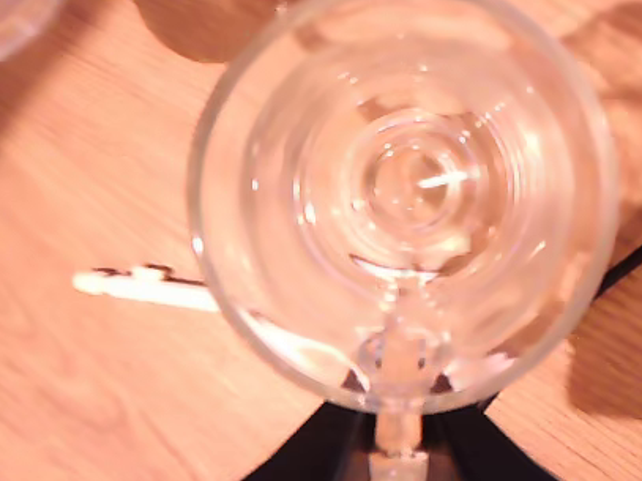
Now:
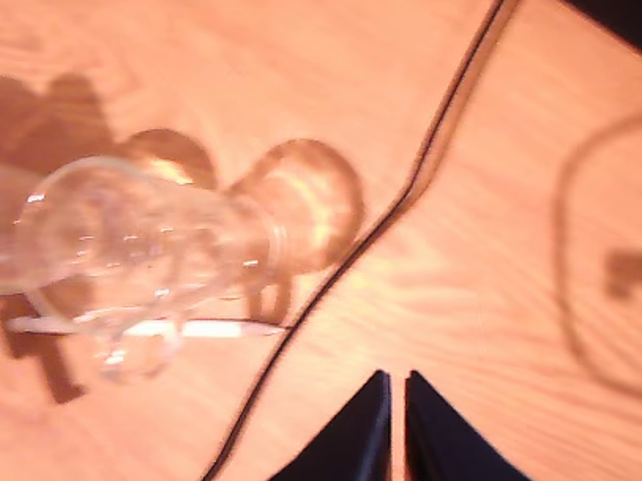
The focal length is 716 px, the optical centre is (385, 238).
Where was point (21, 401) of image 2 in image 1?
[84, 394]
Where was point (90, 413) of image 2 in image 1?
[188, 426]
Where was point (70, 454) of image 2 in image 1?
out of view
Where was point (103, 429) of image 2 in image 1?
[206, 452]
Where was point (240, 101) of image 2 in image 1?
out of view
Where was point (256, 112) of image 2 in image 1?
out of view
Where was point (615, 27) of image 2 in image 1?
out of view
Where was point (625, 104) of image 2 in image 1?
out of view
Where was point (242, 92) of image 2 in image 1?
out of view
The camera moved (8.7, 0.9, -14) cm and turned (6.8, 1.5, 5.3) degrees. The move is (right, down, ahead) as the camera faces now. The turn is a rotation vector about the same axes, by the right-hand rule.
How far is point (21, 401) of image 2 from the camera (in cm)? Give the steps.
In image 1: (84, 394)
Lens distortion: small
With the camera's turn undone = (84, 394) rotated by (-6.8, -1.5, -5.3) degrees = (71, 518)
Shift in y = 518 − 401 = 117 px
Pixels from centre = 518 − 238 = 280 px
Depth = (focal length × move down − pixels from centre × move ahead) ÷ shift = (716 × 0.9 − 280 × (-14)) ÷ 117 = (644.4 − (-3920)) ÷ 117 = 4564.4 ÷ 117 = 39.0 cm
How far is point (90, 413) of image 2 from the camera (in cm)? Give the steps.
In image 1: (188, 426)
Lens distortion: small
With the camera's turn undone = (188, 426) rotated by (-6.8, -1.5, -5.3) degrees = (182, 541)
Shift in y = 541 − 413 = 128 px
Pixels from centre = 541 − 238 = 303 px
Depth = (focal length × move down − pixels from centre × move ahead) ÷ shift = (716 × 0.9 − 303 × (-14)) ÷ 128 = (644.4 − (-4242)) ÷ 128 = 4886.4 ÷ 128 = 38.2 cm
